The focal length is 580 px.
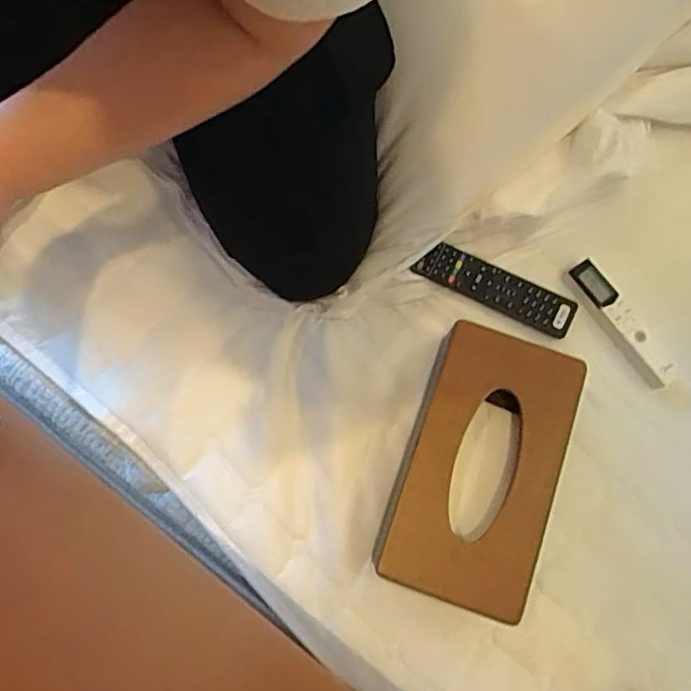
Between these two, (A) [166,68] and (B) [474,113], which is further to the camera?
(B) [474,113]

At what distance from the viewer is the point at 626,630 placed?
0.551 meters

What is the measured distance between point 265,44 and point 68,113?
137mm

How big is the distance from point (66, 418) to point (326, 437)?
26.5 cm

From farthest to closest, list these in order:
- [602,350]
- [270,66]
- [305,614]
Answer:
[602,350] → [305,614] → [270,66]

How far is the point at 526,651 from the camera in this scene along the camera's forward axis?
1.796 ft

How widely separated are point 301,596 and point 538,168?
1.647 ft

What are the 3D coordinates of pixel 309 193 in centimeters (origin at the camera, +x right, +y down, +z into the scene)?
(-4.0, -16.8, 63.7)

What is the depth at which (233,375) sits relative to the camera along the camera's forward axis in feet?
1.964

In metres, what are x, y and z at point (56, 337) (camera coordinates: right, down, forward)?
(-0.295, -0.008, 0.587)

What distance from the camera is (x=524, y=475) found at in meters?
0.531

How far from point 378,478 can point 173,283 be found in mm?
302

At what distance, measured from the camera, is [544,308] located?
24.26 inches

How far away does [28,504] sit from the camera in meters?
0.505

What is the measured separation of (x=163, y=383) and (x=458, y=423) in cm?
30.0

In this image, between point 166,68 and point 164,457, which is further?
point 164,457

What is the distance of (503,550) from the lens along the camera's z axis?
1.699 feet

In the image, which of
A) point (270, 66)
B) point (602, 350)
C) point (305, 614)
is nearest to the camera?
point (270, 66)

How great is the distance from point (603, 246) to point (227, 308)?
1.351 ft

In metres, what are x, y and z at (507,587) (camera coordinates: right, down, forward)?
(0.140, 0.210, 0.500)

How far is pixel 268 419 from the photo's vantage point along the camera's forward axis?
0.589 metres

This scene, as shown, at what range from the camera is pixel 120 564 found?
0.521 metres
